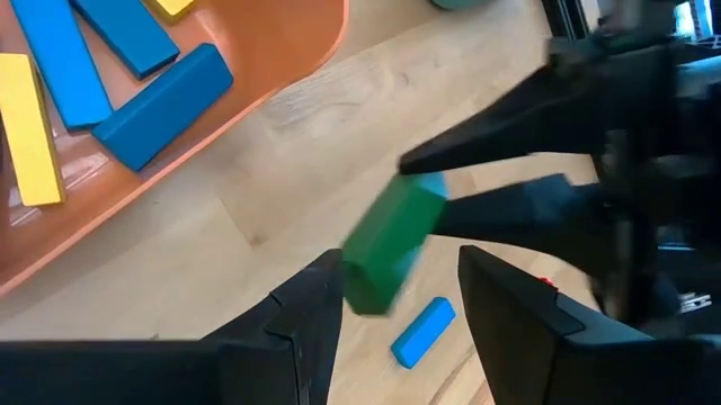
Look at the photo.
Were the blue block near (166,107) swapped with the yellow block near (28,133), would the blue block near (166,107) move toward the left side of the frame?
Yes.
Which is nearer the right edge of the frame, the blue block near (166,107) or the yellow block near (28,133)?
The blue block.
